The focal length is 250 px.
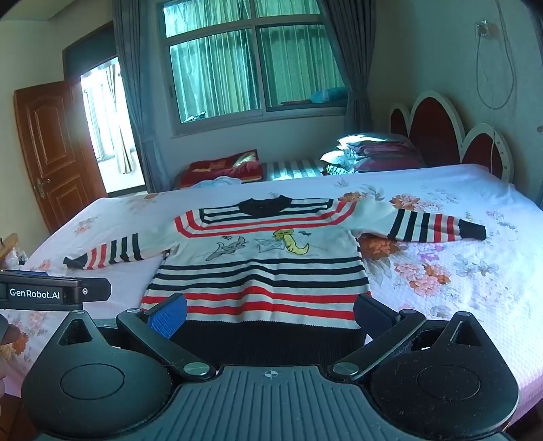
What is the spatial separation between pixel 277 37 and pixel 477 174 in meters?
2.127

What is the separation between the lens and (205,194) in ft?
2.906

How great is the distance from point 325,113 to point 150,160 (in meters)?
1.612

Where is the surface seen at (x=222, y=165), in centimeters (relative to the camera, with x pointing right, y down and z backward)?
(-37.5, -56.6, -196.4)

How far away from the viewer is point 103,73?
109.43 inches

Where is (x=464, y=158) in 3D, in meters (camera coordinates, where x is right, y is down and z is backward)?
(1.092, -0.426, -1.051)

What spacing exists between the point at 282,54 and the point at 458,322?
2.569 m

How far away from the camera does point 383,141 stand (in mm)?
1318

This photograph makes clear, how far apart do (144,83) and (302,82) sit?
146.8 cm

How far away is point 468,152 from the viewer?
1.000 metres

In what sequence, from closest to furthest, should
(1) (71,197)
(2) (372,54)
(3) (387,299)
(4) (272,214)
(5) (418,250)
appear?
1. (3) (387,299)
2. (5) (418,250)
3. (4) (272,214)
4. (2) (372,54)
5. (1) (71,197)

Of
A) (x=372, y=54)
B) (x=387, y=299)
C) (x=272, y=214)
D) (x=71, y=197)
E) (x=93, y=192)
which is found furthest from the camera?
(x=93, y=192)

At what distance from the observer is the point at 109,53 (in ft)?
5.292

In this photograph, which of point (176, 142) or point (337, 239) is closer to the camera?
point (337, 239)

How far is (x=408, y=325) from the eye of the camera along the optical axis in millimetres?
75

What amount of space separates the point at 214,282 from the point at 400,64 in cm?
223.6

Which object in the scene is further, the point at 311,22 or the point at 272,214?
the point at 311,22

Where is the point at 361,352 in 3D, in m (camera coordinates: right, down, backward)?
(0.027, 0.034, -0.063)

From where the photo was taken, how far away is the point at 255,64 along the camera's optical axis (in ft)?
6.275

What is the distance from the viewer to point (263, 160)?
2187 millimetres

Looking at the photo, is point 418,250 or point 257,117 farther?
point 257,117

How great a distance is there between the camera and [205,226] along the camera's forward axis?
0.680m

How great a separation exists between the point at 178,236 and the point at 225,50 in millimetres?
2119
